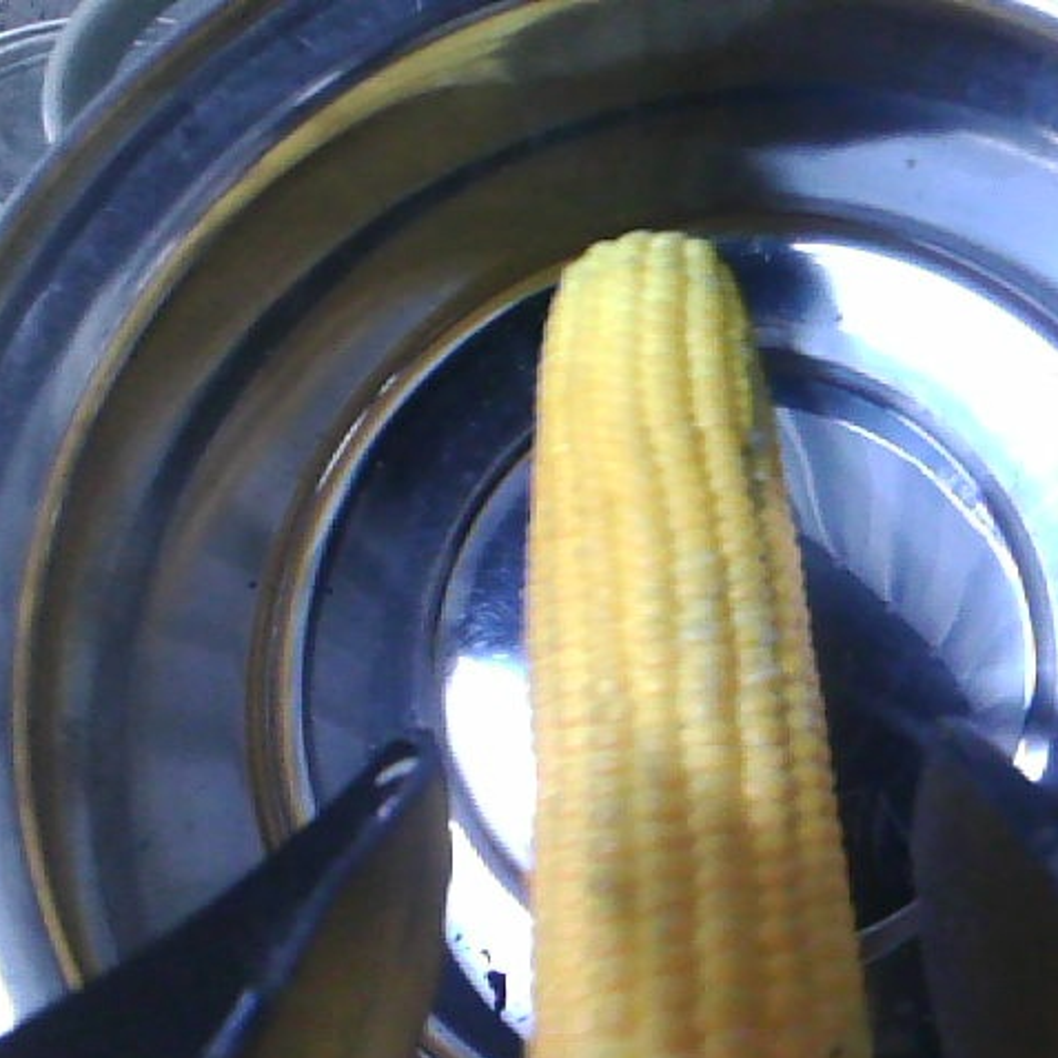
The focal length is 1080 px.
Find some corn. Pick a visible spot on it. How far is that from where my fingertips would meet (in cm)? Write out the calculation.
Where the fingertips would meet: pixel (685, 803), depth ≈ 11.7 cm
Corn: pixel (693, 908), depth ≈ 13.1 cm
Ahead = object depth − fingertip depth = 13.1 − 11.7 = 1.4 cm
Right of the fingertips ≈ 0.1 cm
Down from the fingertips ≈ 1.6 cm
Distance = √(ahead² + right² + down²) = √(1.4² + 0.1² + 1.6²) = 2.1 cm
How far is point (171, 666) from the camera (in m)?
0.20
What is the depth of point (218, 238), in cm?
18.4
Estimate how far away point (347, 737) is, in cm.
22.5
